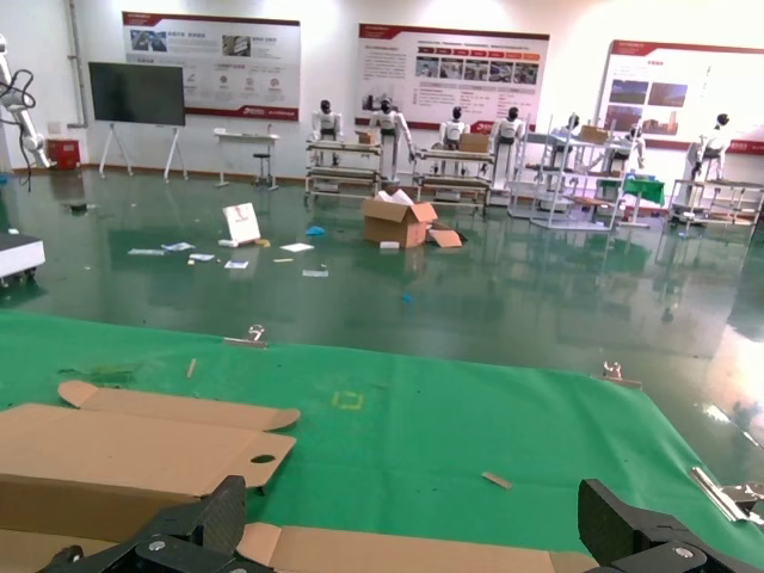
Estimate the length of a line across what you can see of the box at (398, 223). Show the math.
Physical size: about 58.5 cm
Edges: (364, 220), (426, 226)
Size in pixels = sqrt((426 - 364)^2 + (226 - 220)^2) = 62 px
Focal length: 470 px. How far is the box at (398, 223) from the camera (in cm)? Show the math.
Depth = focal length * physical size / size in pixels = 470 * 58.5 / 62 = 443.5 cm
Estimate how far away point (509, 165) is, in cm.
549.2
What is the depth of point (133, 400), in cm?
59.6
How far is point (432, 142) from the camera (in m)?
5.66
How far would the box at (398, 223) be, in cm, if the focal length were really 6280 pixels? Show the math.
Depth = focal length * physical size / size in pixels = 6280 * 58.5 / 62 = 5925.5 cm
